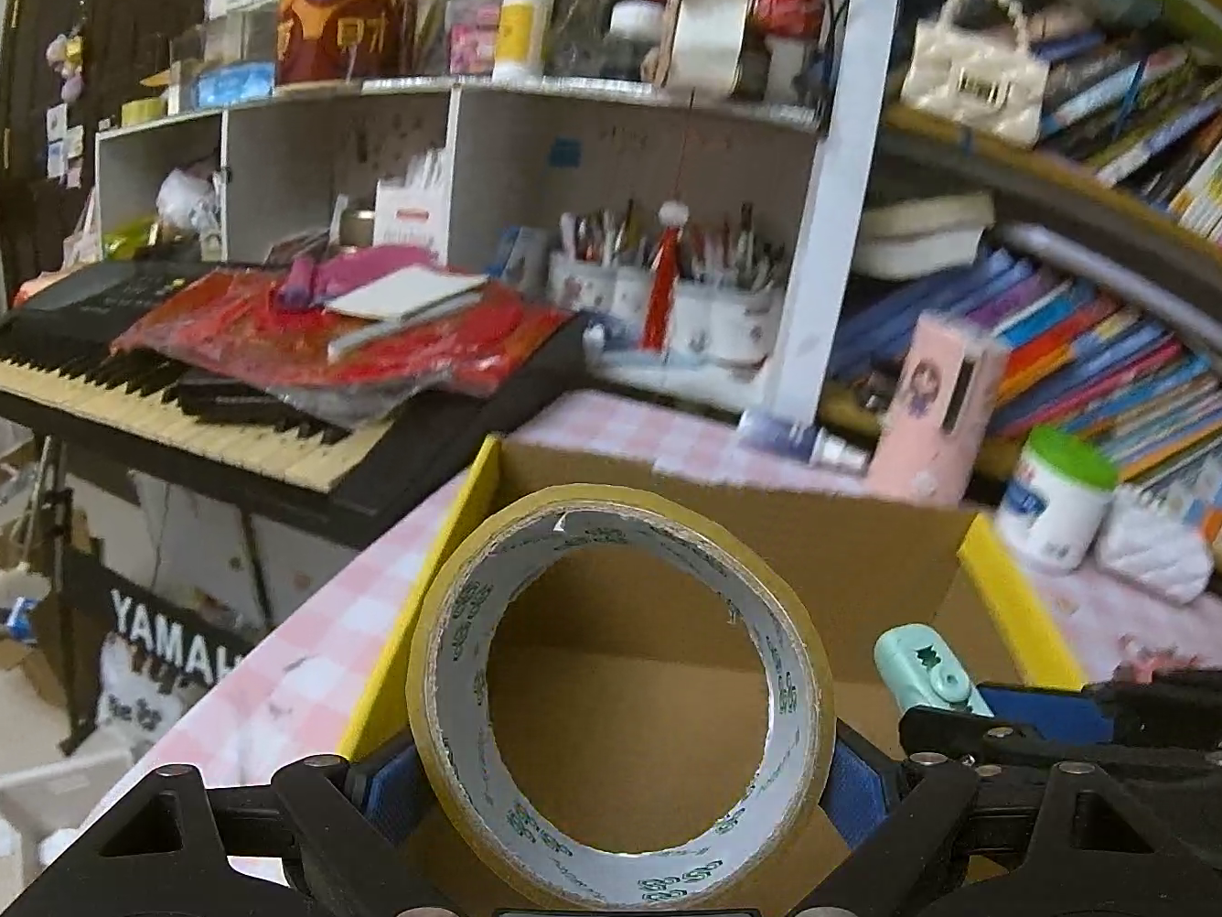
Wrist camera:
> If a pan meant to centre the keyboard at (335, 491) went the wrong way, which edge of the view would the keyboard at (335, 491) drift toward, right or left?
left
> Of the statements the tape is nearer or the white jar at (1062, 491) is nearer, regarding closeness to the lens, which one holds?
the tape is nearer
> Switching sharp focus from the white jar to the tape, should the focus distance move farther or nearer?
nearer
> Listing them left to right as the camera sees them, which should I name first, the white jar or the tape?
the tape
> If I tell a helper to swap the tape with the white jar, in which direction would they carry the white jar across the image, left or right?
left
